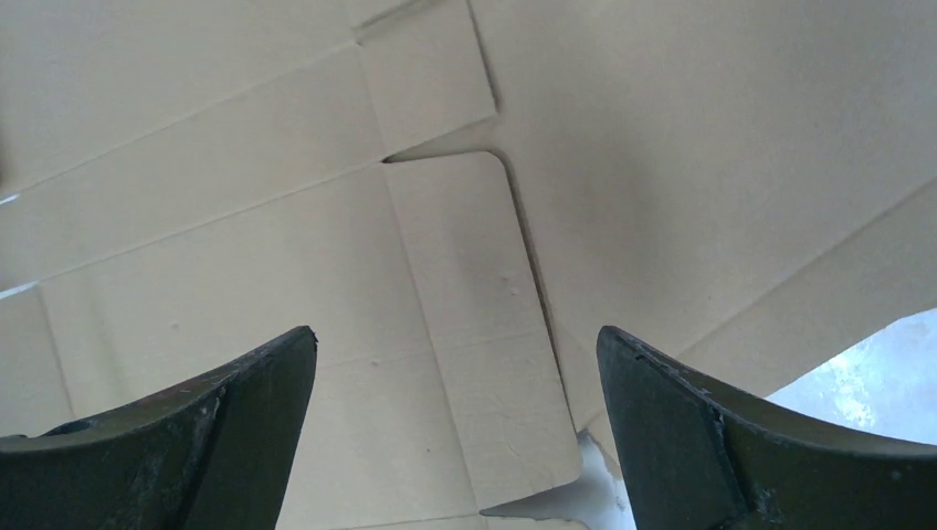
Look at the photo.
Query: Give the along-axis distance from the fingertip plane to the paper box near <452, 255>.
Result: The along-axis distance from the fingertips to the paper box near <452, 255> works out to 7.3 centimeters.
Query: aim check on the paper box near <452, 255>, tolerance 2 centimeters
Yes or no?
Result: No
